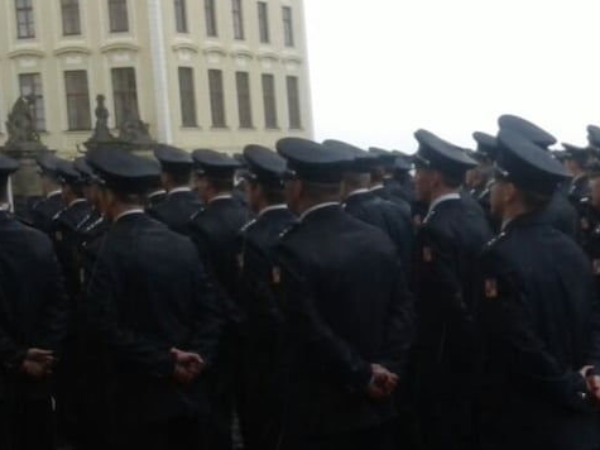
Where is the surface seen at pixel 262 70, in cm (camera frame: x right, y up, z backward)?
(-162, 669, -6279)

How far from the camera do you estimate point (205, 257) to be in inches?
335

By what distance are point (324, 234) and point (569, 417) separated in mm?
1356

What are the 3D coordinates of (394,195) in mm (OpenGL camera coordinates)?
(678, 212, -10329)

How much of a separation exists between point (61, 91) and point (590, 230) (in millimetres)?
51019

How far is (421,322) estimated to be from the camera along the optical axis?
294 inches

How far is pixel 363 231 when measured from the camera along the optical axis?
20.7 ft

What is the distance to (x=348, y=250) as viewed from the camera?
621cm

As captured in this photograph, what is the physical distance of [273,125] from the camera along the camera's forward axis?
63.2 metres

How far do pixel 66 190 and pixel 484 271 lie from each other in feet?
19.4

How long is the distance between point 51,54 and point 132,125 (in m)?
9.23

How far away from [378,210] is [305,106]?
192 feet

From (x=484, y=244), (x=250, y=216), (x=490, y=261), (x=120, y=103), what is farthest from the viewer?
(x=120, y=103)

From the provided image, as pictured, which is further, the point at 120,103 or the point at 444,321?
the point at 120,103

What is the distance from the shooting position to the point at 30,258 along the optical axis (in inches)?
280

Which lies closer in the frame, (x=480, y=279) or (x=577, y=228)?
(x=480, y=279)

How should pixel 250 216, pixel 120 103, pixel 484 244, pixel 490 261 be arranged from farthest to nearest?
pixel 120 103 → pixel 250 216 → pixel 484 244 → pixel 490 261

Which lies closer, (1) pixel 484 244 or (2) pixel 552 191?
(2) pixel 552 191

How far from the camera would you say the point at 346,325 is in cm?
619

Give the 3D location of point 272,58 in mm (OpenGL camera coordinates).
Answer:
(-1198, 7260, -63438)

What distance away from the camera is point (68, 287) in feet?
33.5

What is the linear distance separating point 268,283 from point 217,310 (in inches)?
25.6

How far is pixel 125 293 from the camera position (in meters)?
6.73
